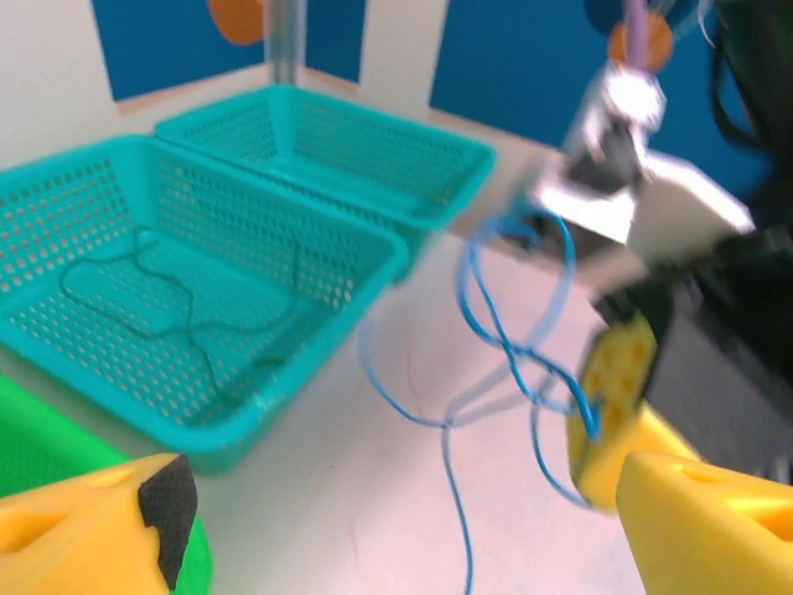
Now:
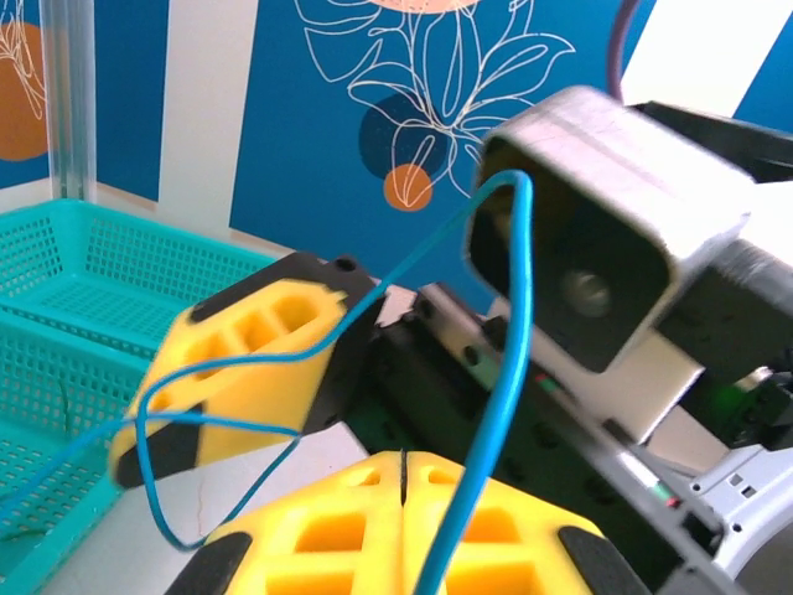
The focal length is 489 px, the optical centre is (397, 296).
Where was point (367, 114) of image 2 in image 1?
out of view
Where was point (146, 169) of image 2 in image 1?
[350, 51]
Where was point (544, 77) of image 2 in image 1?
out of view
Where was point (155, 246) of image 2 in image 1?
[357, 128]
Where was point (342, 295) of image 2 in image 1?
moved
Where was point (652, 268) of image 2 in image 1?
moved
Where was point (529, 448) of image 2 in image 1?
out of view
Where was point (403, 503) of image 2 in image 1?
moved
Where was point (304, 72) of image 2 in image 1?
out of view
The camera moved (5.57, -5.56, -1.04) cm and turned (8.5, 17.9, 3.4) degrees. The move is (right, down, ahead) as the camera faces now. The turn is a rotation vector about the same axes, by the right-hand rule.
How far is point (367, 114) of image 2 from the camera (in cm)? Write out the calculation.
Match in image 1: out of view, so can't triangulate
Depth ≈ 58.6 cm
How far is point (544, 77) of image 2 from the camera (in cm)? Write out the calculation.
Match in image 1: out of view, so can't triangulate
Depth ≈ 53.2 cm
